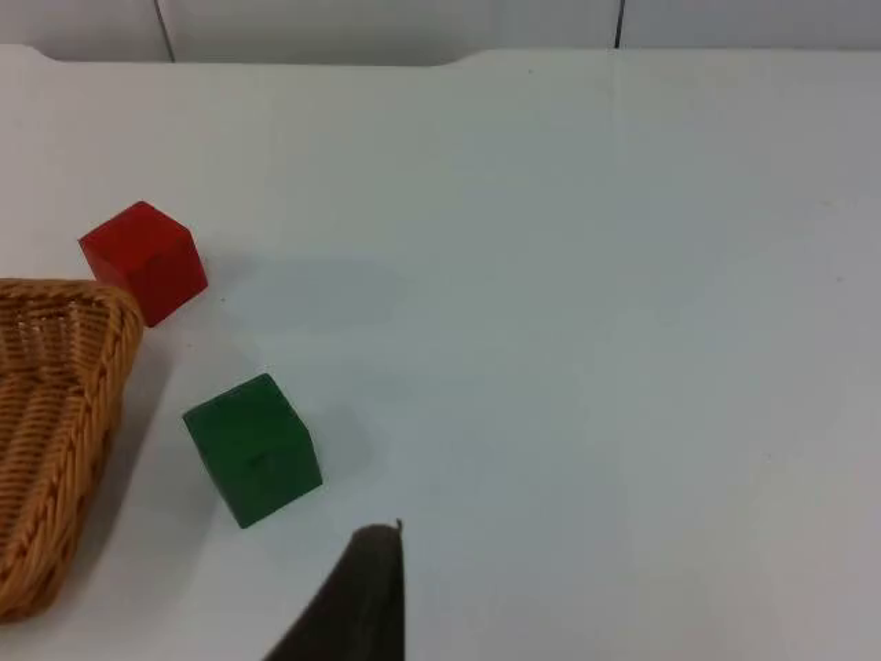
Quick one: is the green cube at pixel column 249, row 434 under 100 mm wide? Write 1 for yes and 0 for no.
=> 1
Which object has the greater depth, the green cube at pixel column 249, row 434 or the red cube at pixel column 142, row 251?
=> The red cube.
